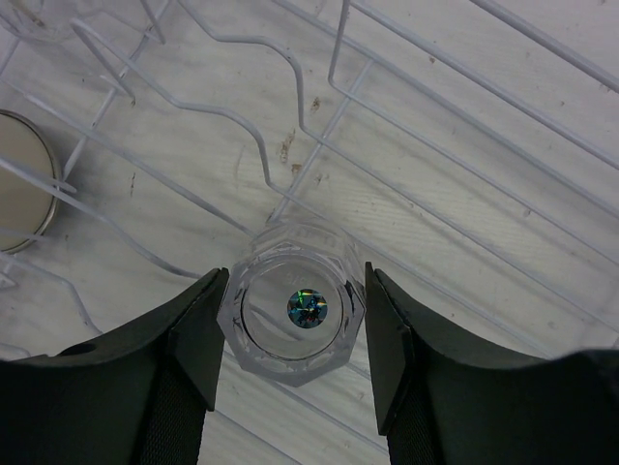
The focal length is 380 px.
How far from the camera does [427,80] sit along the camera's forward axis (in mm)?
211

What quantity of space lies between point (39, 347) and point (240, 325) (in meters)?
0.178

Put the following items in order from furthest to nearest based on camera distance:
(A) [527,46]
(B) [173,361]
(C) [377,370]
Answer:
1. (A) [527,46]
2. (C) [377,370]
3. (B) [173,361]

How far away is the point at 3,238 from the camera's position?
18.0 cm

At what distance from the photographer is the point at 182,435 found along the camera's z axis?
94 mm

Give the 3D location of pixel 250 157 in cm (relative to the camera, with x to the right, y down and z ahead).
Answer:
(-3.8, -4.5, 21.7)

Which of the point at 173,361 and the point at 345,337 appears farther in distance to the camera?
the point at 345,337

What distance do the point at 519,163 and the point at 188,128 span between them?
0.190 metres

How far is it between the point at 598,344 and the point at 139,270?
26.6cm

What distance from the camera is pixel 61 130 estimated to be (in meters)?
0.221

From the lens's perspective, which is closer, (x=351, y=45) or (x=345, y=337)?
(x=345, y=337)

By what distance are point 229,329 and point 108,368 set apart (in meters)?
0.064

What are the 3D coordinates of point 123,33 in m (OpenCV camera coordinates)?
(-0.112, -0.118, 0.217)

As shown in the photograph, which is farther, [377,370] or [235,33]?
[235,33]

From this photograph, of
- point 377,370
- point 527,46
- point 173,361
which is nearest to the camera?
point 173,361

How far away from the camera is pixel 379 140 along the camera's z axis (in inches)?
8.38

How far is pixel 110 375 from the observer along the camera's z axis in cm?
6.3

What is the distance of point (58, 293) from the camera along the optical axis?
22.4cm

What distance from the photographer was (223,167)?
0.714 feet

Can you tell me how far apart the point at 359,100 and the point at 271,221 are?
0.083 meters

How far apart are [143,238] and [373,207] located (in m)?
0.135

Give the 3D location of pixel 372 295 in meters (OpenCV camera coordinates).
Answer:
(0.019, 0.020, 0.123)

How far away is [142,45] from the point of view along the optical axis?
0.217 metres
